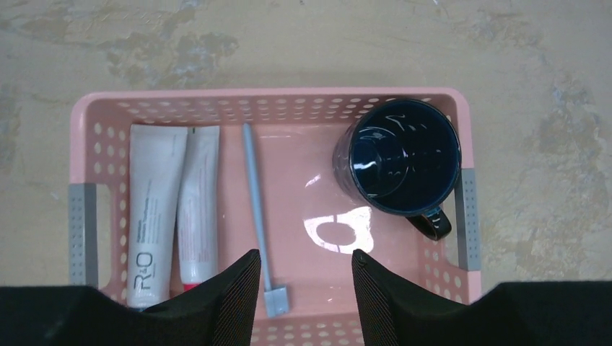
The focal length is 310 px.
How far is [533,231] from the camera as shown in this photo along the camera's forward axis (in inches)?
13.23

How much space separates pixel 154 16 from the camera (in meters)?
0.308

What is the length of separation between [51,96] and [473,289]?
0.410 meters

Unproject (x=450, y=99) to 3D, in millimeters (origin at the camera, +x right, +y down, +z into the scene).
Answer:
(110, -62, 246)

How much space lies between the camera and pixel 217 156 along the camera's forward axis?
295 millimetres

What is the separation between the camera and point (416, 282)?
1.056 feet

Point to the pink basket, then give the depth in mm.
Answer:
[289, 101], 252 mm

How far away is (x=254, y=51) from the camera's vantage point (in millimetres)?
316

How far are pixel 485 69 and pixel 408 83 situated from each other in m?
0.090

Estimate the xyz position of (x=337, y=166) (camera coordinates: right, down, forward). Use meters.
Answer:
(0.023, -0.009, 0.284)

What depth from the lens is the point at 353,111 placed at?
0.282m

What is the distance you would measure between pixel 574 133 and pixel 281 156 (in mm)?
327

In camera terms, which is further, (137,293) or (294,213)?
(294,213)

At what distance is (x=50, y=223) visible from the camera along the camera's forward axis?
28.9 centimetres

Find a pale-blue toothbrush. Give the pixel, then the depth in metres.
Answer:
(256, 206), 0.296 metres

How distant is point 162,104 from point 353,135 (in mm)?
147

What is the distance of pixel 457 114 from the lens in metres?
0.244

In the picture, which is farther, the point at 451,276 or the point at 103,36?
the point at 103,36

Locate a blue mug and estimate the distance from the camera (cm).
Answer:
[404, 155], 30.5 cm

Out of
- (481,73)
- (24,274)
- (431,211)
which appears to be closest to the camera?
(431,211)
